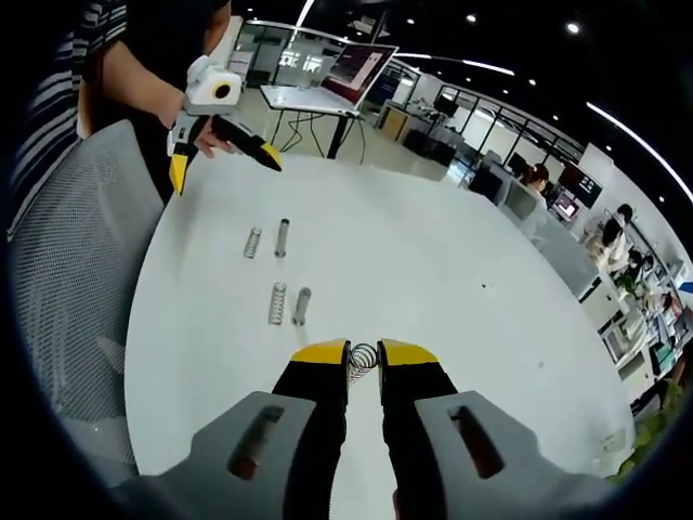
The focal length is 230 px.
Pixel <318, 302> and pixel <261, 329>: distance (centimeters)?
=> Around 8.2 centimeters.
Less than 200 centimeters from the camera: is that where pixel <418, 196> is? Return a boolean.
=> True
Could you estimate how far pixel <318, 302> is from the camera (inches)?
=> 10.9 inches or so.
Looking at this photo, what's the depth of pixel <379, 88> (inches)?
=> 180.3 inches, roughly.
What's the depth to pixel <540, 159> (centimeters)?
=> About 354.0 centimeters from the camera.
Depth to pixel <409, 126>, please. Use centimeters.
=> 423.5 centimeters from the camera.
